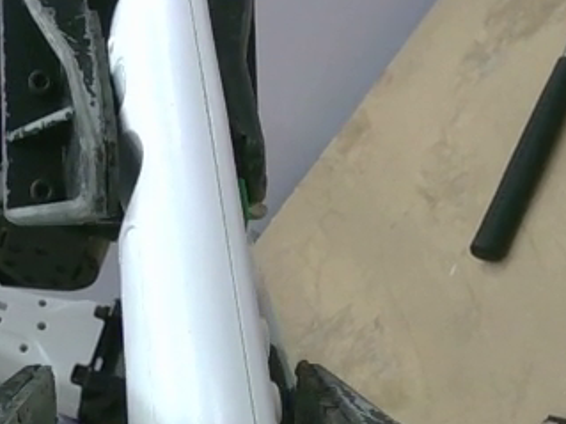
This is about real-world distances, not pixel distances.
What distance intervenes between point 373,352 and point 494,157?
144 mm

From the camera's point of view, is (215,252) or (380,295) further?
(380,295)

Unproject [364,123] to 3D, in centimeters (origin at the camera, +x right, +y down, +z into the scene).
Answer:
(6.9, -7.8, 69.9)

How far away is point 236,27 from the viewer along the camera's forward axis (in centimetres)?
19.5

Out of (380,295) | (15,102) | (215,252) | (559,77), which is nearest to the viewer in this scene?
(215,252)

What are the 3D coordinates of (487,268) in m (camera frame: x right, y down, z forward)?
(0.113, 0.033, 0.453)

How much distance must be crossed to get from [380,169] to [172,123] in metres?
0.499

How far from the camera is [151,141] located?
139mm

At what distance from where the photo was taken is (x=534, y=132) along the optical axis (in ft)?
1.501

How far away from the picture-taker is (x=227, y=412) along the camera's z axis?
0.363 feet

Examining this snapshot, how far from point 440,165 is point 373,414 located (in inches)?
17.96

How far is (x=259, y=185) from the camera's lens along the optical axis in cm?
15.7

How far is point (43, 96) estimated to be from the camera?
8.09 inches

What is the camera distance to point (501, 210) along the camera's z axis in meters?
0.447

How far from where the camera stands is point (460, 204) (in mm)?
508

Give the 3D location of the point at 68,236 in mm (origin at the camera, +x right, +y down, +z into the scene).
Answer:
(-95, 11, 333)

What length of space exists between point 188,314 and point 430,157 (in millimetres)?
470

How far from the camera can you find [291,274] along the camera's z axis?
2.188 ft

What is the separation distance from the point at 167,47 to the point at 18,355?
1.191 feet

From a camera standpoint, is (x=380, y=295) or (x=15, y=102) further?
(x=380, y=295)

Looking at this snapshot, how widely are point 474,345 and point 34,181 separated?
0.958 ft

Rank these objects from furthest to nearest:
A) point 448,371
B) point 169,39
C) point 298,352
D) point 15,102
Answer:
point 298,352, point 448,371, point 15,102, point 169,39
